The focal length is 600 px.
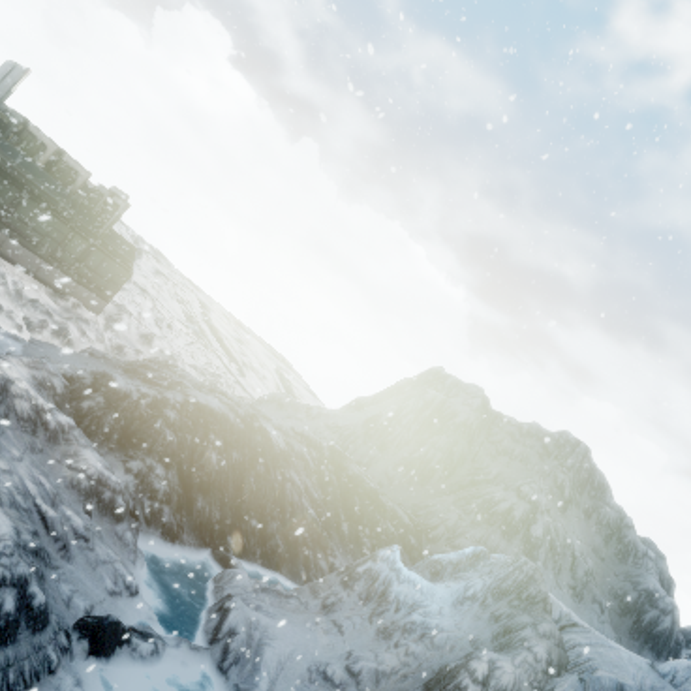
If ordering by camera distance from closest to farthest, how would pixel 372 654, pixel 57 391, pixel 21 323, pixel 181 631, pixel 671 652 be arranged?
pixel 181 631, pixel 372 654, pixel 57 391, pixel 21 323, pixel 671 652

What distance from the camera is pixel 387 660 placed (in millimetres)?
12005

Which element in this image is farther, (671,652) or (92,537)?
(671,652)

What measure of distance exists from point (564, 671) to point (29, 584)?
31.9ft

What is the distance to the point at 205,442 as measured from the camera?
17.1 metres

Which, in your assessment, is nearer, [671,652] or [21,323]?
[21,323]

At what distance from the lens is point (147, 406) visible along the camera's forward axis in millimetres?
16060

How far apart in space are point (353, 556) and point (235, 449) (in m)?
7.45

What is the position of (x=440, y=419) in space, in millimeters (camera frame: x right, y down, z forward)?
(5468, 4263, 36060)

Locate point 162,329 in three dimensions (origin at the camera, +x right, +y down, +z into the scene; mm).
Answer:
(-11387, -1038, 36603)

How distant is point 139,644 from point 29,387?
541cm

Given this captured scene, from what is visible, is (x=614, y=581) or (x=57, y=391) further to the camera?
(x=614, y=581)

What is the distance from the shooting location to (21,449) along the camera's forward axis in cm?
1039

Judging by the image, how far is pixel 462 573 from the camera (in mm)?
15353

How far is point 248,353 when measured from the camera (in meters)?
56.2

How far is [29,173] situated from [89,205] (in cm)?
524

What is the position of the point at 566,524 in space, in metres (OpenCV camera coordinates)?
(11.94, 9.68, 34.32)

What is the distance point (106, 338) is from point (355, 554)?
43.2ft

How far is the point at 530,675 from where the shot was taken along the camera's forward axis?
1145 cm

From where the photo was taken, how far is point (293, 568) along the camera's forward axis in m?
18.4

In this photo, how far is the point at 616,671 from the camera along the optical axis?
1195cm

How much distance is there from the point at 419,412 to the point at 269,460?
57.6 feet

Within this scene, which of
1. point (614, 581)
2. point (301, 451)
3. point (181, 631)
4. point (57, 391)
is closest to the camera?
point (181, 631)
